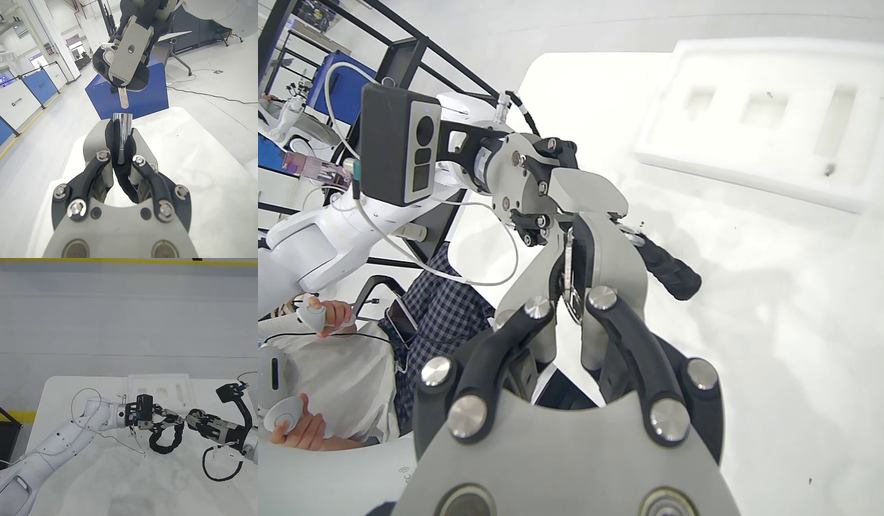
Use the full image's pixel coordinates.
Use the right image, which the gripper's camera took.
how far is the foam tray @ 780,120 from the surface at 424,133 in real life
Reply in plain English. Approximately 414 mm.
what is distance of the surface at 720,70 to the camera
Reply in plain English. That's 362 mm.
what depth is the foam tray @ 780,120 at
Reply in plain English. I'd estimate 318 mm.
Quick one: depth of the surface at 719,171? Reply in plain English. The camera is 350 mm from the surface at 719,171.
Depth to the surface at 825,47, please. Reply in plain English. Looks like 282 mm.
Camera-to-surface at 455,319 range? Reply in plain English. Looks like 719 mm.
I want to know how far the surface at 447,230 is from the camera. Reply in plain English. I'd say 1058 mm.
